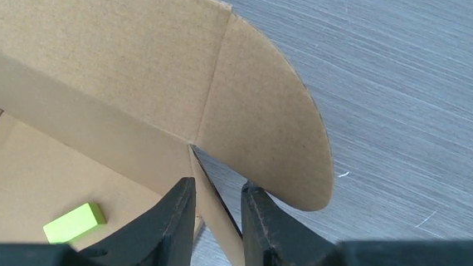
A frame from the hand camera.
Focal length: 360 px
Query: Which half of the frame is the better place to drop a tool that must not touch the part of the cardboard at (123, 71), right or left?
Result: Right
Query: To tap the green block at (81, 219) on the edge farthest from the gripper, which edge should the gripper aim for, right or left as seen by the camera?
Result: Left
